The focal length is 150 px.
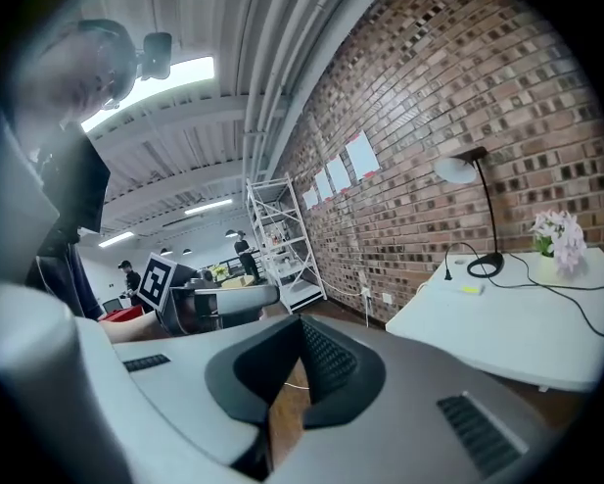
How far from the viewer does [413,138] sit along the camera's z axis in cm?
57.0

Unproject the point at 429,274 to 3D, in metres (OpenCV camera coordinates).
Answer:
(0.767, 0.200, 0.722)

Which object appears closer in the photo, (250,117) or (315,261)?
(250,117)

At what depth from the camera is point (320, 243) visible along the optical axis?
1.82 meters

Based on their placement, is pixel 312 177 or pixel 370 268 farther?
pixel 312 177

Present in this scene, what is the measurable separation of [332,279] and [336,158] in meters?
1.37

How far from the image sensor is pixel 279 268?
2.03 meters

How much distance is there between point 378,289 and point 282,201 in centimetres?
212.1

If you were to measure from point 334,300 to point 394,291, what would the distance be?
104.4 cm

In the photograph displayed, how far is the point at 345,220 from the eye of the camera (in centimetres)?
130.4

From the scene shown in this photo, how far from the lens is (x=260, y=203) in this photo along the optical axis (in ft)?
6.01

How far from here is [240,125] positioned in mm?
1798

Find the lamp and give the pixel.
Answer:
(458,169)

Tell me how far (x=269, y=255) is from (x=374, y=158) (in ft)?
5.14

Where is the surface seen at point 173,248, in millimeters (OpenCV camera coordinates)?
(-3637, 193, 3419)

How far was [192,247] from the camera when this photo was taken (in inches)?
141.56

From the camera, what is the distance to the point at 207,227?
3767mm

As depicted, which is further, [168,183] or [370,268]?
[168,183]
